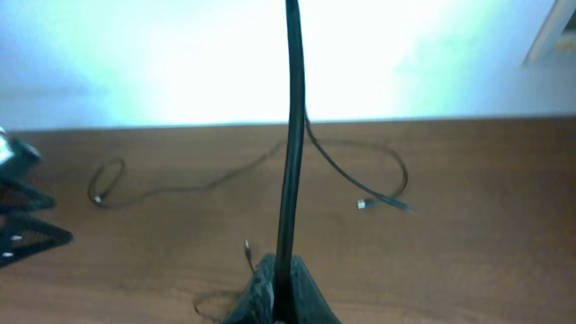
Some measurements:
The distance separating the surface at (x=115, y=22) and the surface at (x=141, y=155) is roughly 0.310 m.
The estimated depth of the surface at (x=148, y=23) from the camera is 0.579 m.
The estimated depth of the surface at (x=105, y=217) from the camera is 0.632 m.
